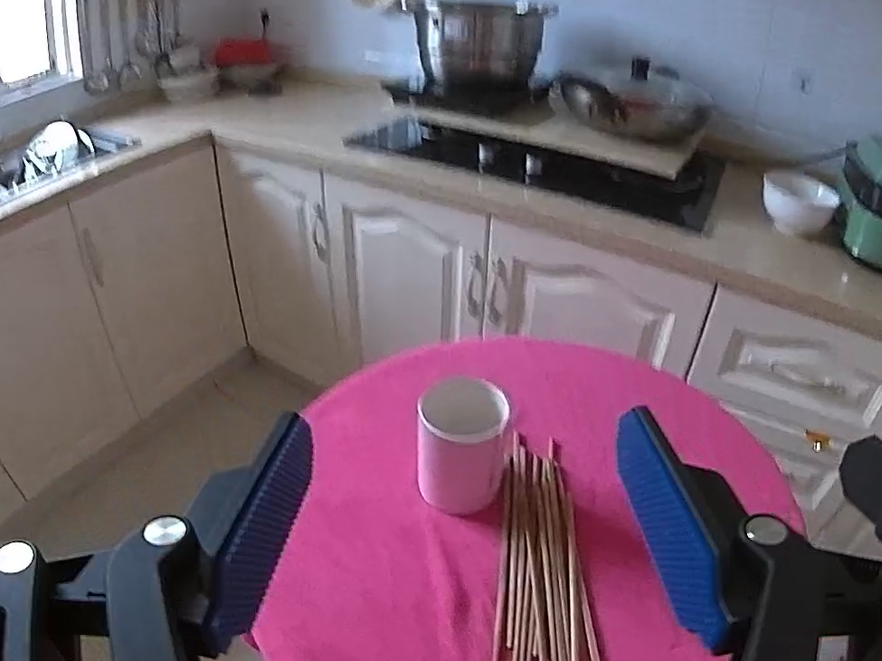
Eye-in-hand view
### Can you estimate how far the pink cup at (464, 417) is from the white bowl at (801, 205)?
69.5 cm

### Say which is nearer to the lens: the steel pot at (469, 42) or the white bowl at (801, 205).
the white bowl

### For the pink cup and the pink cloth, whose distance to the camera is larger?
the pink cup

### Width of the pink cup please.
7.3 cm

